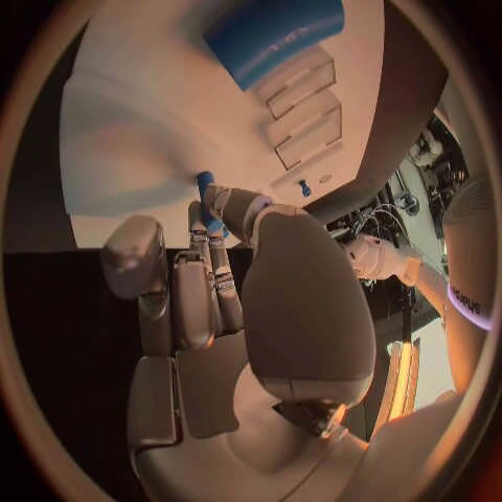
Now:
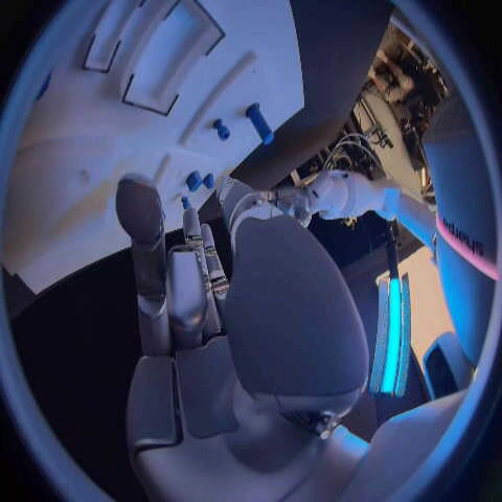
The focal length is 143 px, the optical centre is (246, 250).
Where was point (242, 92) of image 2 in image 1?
[323, 167]
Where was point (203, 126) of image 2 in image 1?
[291, 182]
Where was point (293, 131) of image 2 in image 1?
[340, 195]
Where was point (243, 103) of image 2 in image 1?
[320, 173]
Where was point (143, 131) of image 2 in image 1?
[255, 170]
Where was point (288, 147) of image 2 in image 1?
[331, 207]
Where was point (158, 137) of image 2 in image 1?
[260, 179]
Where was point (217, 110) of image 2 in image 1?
[304, 174]
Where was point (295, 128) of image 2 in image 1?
[342, 193]
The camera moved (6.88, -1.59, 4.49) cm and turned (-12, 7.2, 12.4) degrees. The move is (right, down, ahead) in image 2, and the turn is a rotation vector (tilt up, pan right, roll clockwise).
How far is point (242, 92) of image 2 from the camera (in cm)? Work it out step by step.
In image 1: (323, 167)
Lens distortion: too large to triangulate
Depth by eye ≈ 11.9 cm
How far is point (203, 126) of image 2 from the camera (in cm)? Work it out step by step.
In image 1: (291, 182)
Lens distortion: too large to triangulate
Depth by eye ≈ 13.6 cm
